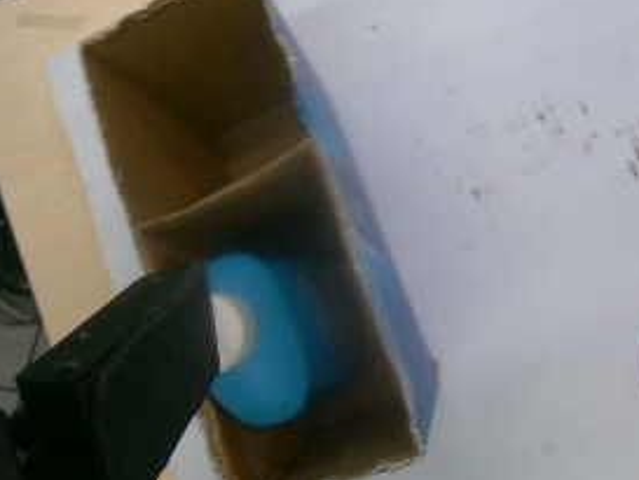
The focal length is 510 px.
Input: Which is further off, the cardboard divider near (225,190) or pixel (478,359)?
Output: pixel (478,359)
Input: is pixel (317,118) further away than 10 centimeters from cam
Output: yes
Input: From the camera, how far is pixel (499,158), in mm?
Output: 366 millimeters
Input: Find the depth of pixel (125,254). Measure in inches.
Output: 17.7 inches
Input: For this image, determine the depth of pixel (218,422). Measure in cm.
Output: 24.1 centimeters
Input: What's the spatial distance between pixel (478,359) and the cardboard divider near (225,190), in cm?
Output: 22.1 centimeters
